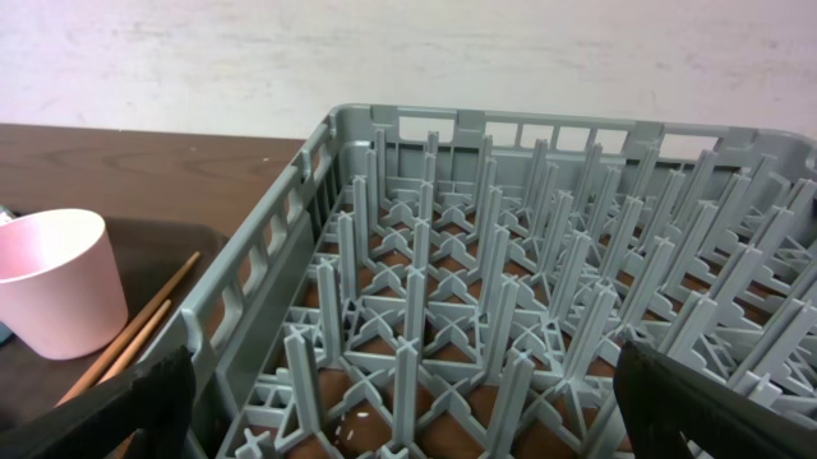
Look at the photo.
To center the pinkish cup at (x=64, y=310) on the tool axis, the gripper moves 21 centimetres to the left and 8 centimetres down.
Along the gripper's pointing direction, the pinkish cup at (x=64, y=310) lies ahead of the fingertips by 14 centimetres.
